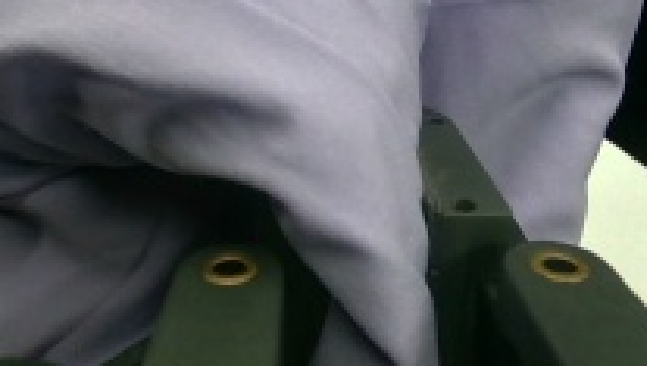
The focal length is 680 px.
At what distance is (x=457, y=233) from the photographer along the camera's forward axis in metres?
0.079

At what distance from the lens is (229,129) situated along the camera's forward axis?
0.228 ft

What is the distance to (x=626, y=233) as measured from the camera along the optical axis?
0.502m

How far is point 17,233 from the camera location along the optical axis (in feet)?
0.282

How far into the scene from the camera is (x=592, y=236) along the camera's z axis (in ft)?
1.594

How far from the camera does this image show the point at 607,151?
1.873ft

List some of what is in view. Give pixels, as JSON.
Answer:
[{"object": "cloth", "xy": [151, 51]}]

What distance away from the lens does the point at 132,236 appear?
0.284 feet

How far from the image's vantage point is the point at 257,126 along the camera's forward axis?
70 mm
